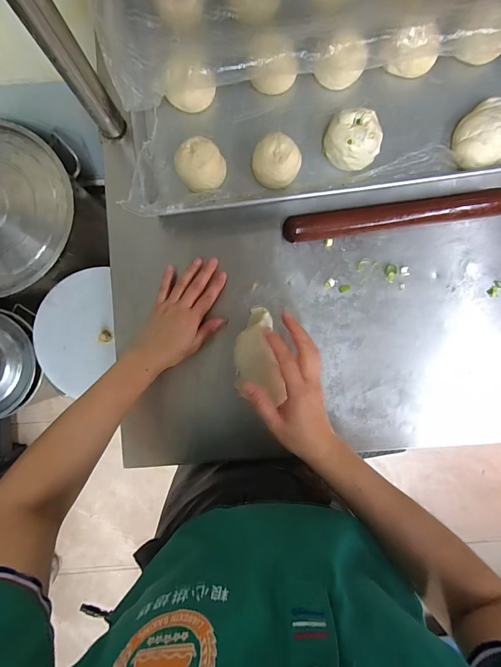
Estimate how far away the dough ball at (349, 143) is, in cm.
48.8
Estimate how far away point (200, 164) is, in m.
0.46
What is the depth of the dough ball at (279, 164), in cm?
49.2
